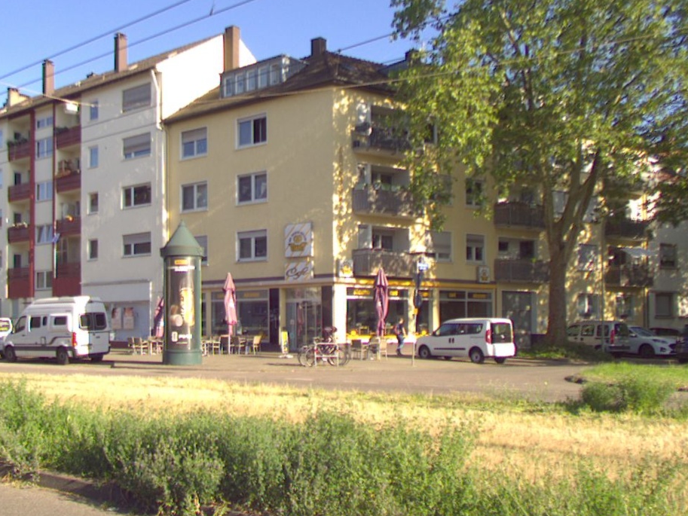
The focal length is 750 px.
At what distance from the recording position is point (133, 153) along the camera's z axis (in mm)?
42182

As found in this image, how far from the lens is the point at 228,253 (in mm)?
38393

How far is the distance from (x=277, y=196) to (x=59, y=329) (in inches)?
491

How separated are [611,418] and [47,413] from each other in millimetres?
7553

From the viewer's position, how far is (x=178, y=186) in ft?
133

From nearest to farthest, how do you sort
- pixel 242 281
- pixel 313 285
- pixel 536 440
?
pixel 536 440 → pixel 313 285 → pixel 242 281

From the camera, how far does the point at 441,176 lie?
33836mm

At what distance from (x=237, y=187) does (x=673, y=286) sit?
100 ft

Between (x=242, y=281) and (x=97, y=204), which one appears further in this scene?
(x=97, y=204)

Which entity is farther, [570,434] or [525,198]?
[525,198]

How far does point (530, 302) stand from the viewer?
145 ft

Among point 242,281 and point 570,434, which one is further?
point 242,281

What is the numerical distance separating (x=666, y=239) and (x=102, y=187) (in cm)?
3604

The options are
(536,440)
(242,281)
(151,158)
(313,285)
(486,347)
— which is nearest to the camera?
(536,440)

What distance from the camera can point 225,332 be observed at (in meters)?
41.3

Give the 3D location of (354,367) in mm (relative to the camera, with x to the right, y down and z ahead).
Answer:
(331, 3865, 27323)

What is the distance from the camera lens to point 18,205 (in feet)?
162

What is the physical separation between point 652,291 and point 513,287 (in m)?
13.2

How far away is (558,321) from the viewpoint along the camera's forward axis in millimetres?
36683

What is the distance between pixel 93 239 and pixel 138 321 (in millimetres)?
6068

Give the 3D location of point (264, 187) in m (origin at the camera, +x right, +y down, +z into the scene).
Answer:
(-4.02, -3.41, 37.74)

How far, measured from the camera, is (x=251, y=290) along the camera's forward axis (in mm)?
37513

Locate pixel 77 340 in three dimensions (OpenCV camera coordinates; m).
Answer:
(-10.97, 3.31, 29.74)
